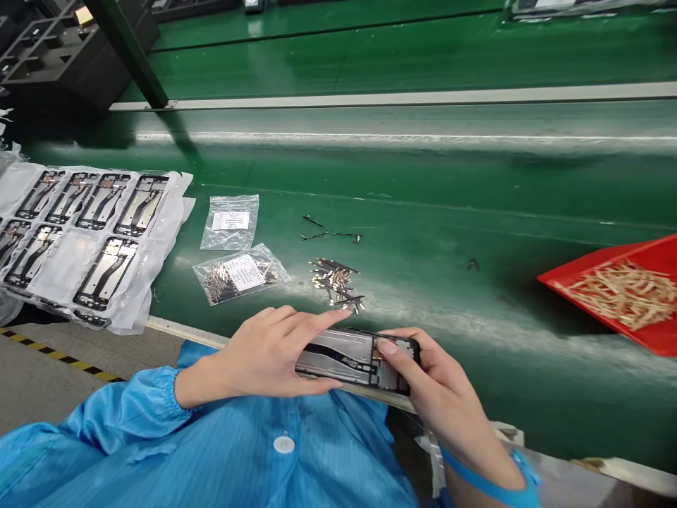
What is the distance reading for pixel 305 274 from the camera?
38.7cm

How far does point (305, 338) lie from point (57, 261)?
1.580 feet

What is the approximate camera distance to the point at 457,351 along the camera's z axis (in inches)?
16.08

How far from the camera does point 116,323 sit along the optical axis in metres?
0.251

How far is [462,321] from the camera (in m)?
0.426

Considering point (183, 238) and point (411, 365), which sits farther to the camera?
point (183, 238)

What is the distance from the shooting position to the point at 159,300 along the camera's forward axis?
31.7cm

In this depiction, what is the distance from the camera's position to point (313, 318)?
9.51 inches

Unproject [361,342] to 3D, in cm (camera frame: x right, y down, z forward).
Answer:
(2.3, 13.8, 29.9)

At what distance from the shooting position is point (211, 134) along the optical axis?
461 millimetres

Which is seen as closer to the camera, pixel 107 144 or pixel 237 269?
pixel 237 269

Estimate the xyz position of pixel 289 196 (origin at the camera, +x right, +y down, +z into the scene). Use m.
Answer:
(-0.085, -0.147, 0.429)

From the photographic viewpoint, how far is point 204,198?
0.396 meters

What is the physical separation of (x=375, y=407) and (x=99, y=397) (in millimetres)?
469

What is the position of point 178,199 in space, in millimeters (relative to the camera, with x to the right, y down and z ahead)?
(-280, -139, 339)

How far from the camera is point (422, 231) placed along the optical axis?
46.2 centimetres

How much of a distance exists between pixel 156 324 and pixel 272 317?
9.59 inches

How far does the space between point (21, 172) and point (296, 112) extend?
676mm

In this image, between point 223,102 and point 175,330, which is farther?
point 223,102

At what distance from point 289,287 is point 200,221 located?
24.1cm

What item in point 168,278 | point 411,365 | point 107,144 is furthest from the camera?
point 107,144

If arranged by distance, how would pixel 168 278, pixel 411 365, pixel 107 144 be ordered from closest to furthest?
pixel 411 365 → pixel 168 278 → pixel 107 144

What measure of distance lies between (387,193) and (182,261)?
1.345ft
